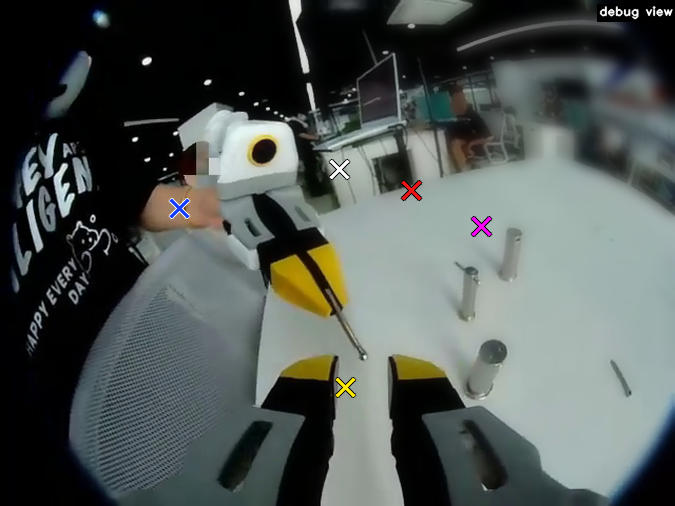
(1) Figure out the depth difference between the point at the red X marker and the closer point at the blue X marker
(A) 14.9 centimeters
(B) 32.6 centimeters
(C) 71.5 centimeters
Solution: (B)
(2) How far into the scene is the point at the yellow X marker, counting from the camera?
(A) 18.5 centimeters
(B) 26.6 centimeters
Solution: (A)
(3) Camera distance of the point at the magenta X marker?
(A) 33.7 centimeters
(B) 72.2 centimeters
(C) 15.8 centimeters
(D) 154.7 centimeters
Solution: (A)
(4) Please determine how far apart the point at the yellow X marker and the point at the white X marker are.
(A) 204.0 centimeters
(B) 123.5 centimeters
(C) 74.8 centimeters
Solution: (A)
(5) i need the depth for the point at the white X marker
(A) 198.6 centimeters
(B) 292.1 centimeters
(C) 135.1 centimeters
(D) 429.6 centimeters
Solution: (A)
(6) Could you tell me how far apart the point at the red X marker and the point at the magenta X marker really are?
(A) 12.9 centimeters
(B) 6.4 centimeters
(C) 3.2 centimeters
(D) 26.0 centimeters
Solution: (D)
